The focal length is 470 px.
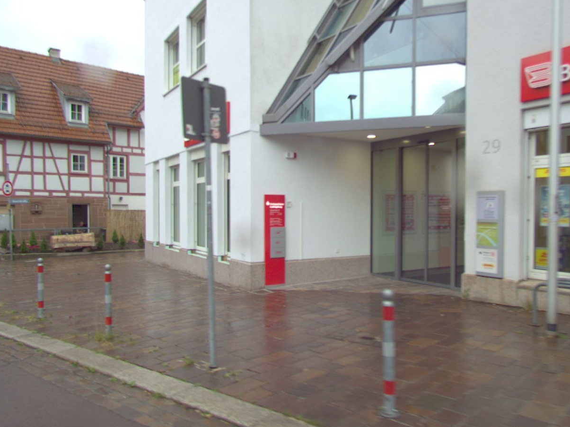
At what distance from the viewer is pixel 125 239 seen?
20.9m

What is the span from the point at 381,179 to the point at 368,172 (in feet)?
1.52

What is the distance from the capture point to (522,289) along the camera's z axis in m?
7.20

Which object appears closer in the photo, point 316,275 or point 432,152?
point 316,275

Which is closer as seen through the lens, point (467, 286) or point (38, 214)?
point (467, 286)

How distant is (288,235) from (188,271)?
399cm

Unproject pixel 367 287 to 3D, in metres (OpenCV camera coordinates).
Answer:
(1.64, 1.42, 9.29)

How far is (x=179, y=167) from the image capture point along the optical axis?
565 inches

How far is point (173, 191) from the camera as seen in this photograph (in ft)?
47.9

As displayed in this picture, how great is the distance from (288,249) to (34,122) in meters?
19.2

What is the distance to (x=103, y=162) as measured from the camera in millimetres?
25658

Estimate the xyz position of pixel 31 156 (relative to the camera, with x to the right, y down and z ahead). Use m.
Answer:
(-12.42, -2.72, 23.40)

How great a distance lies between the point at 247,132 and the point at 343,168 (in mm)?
2370

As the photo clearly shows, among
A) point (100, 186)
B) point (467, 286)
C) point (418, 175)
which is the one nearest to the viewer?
point (467, 286)

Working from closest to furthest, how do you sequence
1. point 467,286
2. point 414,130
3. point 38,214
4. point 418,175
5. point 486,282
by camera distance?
1. point 486,282
2. point 467,286
3. point 414,130
4. point 418,175
5. point 38,214

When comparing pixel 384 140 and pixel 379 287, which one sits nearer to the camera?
pixel 379 287

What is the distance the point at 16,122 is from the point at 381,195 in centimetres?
1974

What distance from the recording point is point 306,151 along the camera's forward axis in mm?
10012

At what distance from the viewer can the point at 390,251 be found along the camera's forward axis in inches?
433

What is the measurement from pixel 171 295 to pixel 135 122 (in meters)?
16.2

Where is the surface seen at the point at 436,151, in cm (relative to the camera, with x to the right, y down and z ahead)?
(390, -156, 1209)

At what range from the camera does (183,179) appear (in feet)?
42.2

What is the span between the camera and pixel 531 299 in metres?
7.07
